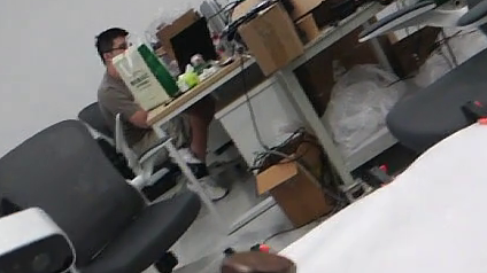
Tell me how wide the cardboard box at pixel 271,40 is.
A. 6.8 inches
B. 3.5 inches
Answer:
A
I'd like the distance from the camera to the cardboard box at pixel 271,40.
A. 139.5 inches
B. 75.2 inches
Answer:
B
